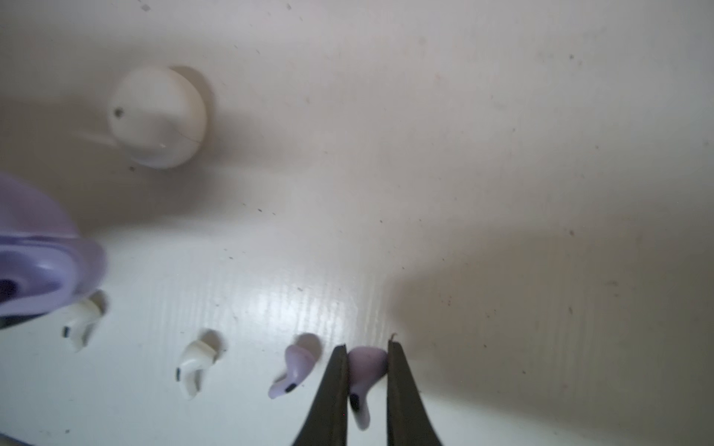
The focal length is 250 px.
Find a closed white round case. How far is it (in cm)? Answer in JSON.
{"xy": [156, 116], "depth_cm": 12.9}
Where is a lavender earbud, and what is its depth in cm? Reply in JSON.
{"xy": [367, 366], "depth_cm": 10.0}
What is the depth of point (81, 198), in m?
0.152
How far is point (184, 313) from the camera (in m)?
0.142
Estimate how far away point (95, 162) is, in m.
0.151
